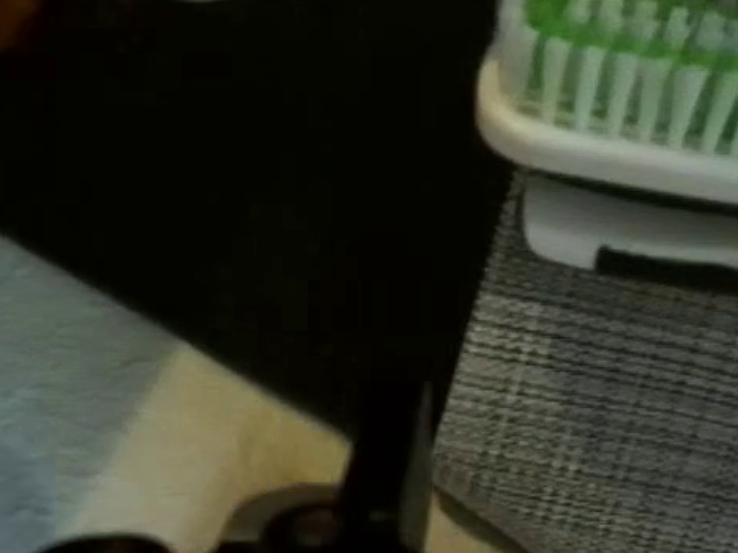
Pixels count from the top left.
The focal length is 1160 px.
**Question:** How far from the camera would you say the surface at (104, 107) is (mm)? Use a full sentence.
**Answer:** Seen from the camera, the surface at (104, 107) lies at a depth of 284 mm.

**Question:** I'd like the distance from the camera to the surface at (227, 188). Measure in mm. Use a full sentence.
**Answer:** The surface at (227, 188) has a depth from the camera of 288 mm.

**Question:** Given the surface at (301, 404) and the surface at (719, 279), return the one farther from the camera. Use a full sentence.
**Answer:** Comparing the surface at (719, 279) and the surface at (301, 404), the more distant object is the surface at (301, 404).

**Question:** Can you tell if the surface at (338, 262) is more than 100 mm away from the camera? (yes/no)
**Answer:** yes

